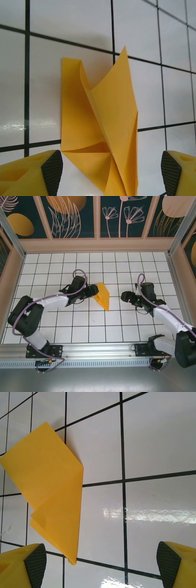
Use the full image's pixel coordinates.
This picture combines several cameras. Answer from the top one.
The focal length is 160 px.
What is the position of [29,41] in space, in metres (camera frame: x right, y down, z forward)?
(-0.062, -0.051, 0.150)

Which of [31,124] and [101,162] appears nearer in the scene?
[31,124]

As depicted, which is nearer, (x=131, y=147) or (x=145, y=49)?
(x=131, y=147)

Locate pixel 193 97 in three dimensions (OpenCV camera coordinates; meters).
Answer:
(0.192, 0.000, 0.309)

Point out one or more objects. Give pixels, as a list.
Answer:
- paper plane [102, 135]

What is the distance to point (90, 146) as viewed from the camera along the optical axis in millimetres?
173

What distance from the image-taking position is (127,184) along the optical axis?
0.181 m

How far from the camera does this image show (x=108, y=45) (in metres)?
0.200

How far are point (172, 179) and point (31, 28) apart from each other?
0.161 metres

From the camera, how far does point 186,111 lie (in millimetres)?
291

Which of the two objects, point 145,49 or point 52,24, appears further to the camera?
point 145,49

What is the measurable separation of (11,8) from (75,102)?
0.328ft

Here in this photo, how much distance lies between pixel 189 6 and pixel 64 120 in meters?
0.365

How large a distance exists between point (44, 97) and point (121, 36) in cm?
13.0

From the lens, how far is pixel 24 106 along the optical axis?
143 mm

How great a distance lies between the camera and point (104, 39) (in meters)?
0.197

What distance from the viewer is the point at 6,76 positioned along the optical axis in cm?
13.7

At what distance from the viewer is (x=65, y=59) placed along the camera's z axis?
0.167 metres
